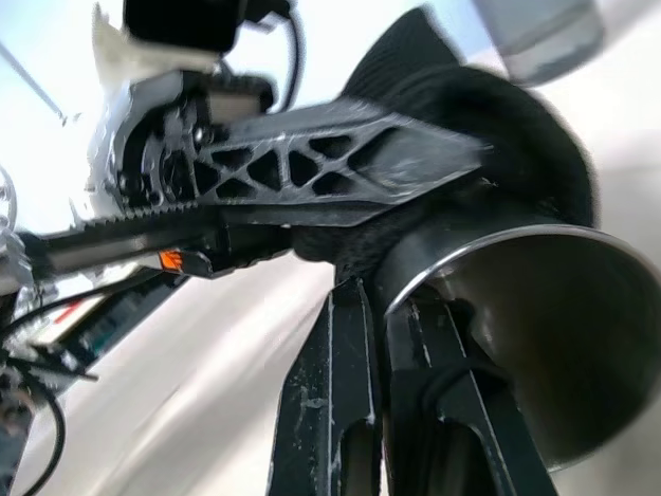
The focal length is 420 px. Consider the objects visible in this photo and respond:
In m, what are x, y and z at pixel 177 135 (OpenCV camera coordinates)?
(-0.042, -0.031, 0.114)

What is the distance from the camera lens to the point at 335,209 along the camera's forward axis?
88 millimetres

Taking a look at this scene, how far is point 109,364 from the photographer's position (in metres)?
0.488

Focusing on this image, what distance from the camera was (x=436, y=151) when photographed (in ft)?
0.242

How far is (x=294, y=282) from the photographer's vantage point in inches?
13.43

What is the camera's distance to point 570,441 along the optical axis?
3.22 inches

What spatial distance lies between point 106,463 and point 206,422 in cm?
10.4

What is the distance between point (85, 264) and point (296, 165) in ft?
0.176

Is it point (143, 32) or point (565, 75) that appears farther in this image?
point (565, 75)

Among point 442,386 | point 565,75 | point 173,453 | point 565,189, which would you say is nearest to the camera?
point 442,386

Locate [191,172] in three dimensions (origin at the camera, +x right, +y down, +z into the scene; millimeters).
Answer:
(-37, -20, 111)

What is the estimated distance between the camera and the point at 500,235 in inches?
2.70

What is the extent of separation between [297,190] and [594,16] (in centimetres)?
36.2

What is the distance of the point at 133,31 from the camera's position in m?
0.124

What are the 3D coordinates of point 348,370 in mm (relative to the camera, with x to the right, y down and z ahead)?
(3, 19, 63)

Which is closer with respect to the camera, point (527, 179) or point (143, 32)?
point (527, 179)

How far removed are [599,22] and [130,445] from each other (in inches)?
18.87

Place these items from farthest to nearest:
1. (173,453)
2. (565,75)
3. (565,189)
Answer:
(565,75) → (173,453) → (565,189)

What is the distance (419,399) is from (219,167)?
7.3 cm

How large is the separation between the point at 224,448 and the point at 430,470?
0.191 meters

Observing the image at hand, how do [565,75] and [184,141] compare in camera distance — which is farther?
[565,75]

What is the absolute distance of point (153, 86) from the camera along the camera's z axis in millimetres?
118

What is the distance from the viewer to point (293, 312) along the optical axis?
30.0 cm
